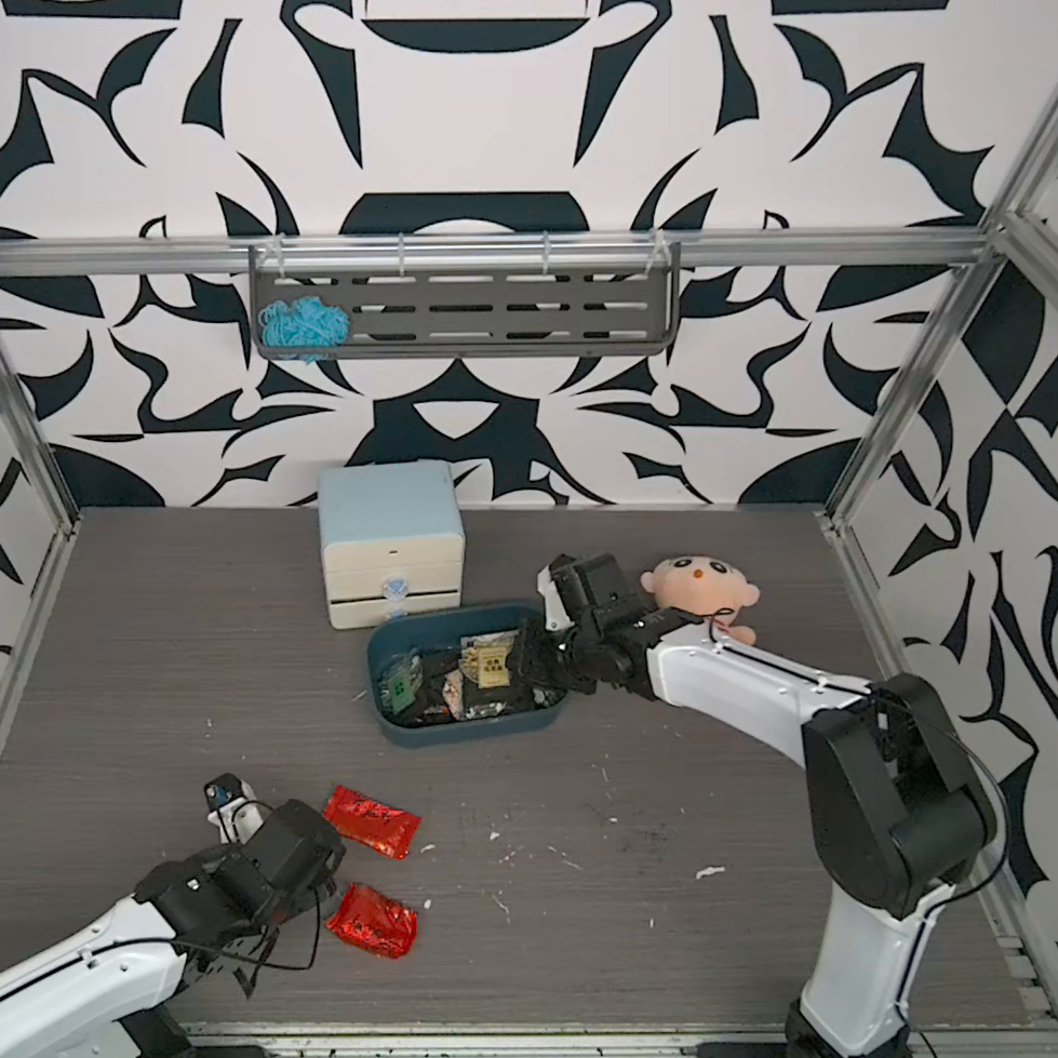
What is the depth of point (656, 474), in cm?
122.2
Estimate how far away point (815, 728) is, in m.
0.52
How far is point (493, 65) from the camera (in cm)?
80.5
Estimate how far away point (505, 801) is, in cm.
93.7
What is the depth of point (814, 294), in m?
1.01
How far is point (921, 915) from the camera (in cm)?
54.2
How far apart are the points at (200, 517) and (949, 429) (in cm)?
102.7
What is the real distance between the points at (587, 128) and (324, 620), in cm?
63.8
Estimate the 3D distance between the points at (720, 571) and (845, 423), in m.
0.32
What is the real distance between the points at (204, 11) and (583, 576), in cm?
63.8
